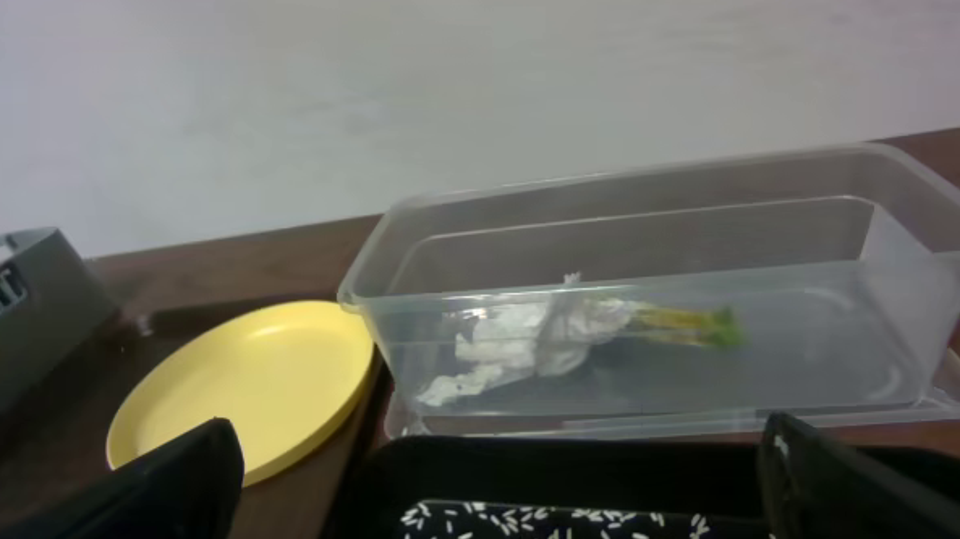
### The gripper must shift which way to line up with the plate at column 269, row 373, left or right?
Left

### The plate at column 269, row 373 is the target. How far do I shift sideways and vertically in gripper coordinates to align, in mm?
Left 171 mm and down 167 mm

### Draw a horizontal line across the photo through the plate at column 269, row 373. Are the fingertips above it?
No

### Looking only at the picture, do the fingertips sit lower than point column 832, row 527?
No

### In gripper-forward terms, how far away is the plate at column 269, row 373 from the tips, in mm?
261 mm

